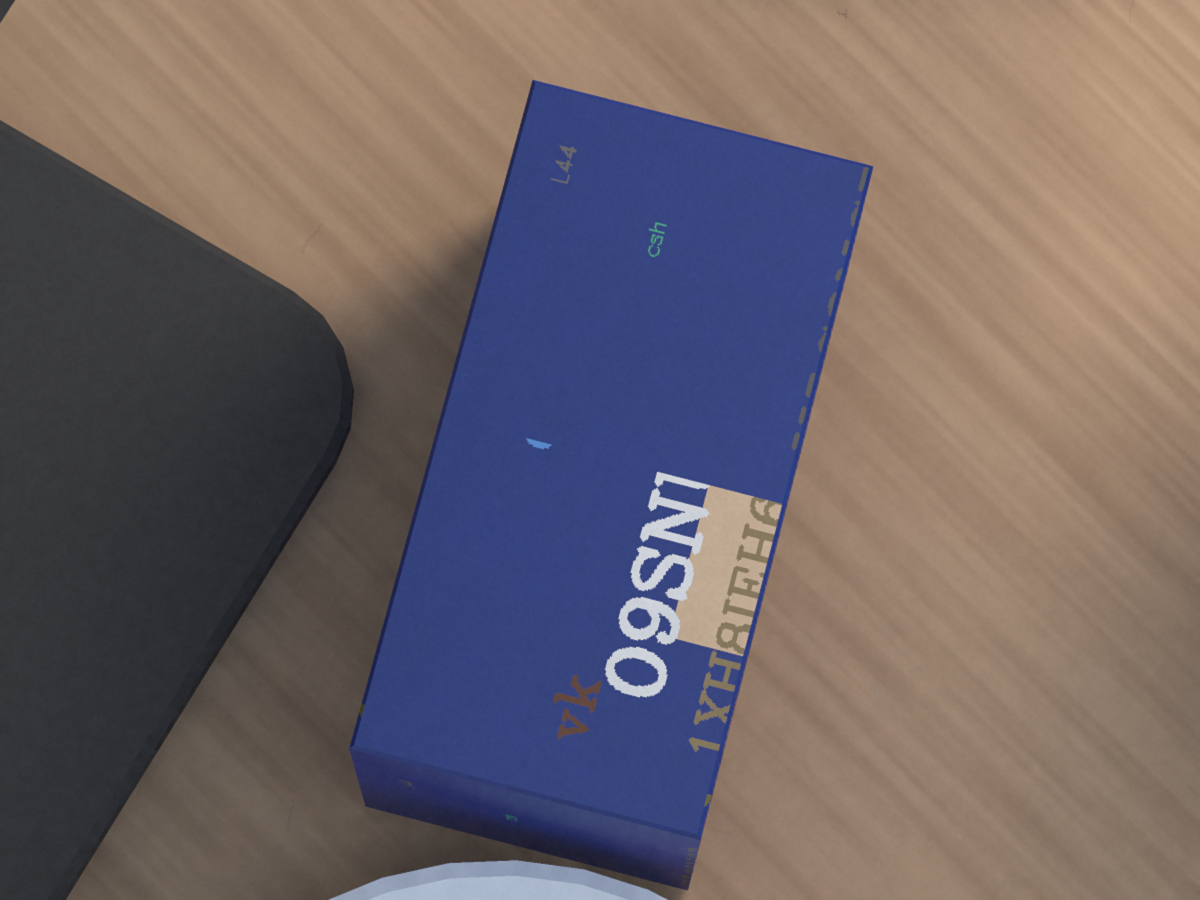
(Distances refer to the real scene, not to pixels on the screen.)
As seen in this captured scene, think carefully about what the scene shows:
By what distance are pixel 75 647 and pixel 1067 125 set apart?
233 mm

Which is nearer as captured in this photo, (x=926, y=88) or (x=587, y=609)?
(x=587, y=609)

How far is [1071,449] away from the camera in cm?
99.5

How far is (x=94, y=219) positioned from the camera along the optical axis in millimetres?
992

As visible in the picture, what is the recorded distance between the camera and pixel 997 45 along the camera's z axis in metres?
1.012

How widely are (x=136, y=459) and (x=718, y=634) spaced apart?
0.475ft

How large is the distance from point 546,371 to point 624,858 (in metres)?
0.104

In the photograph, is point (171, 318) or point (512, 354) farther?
point (171, 318)

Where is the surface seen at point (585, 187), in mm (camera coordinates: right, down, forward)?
(-3, -50, 921)

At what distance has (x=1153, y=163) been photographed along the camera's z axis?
39.66 inches

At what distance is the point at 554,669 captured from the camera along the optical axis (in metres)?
0.901

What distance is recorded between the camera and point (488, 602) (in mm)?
904

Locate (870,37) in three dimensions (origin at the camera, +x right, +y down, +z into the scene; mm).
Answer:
(57, -87, 1012)

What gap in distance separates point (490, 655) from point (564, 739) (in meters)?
0.021

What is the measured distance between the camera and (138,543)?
978mm

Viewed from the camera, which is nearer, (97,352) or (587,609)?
(587,609)

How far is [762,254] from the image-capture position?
0.918 metres

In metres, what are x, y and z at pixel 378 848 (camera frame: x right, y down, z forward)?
(-0.045, 0.081, 0.976)

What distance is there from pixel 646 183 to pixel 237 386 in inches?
4.40

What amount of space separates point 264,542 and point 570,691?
10.4 centimetres

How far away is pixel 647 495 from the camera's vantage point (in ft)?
2.980
